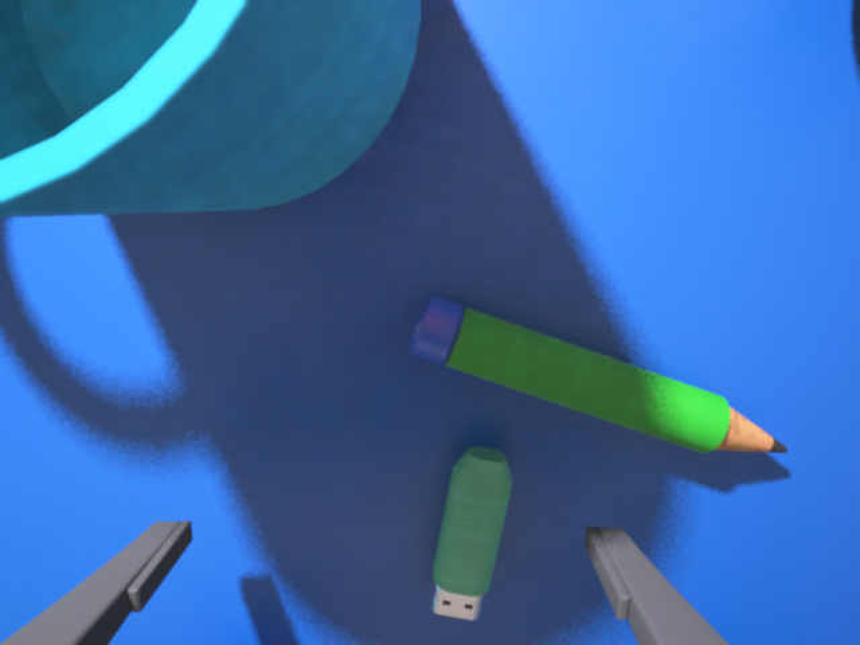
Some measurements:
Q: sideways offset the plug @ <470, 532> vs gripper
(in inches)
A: 0.8 right
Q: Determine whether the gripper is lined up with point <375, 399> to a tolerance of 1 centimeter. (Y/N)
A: N
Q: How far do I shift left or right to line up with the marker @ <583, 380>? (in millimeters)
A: 45 right
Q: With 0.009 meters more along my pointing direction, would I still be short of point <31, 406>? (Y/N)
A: Y
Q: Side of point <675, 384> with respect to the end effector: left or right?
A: right
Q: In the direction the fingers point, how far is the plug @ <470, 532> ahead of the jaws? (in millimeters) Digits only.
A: 6
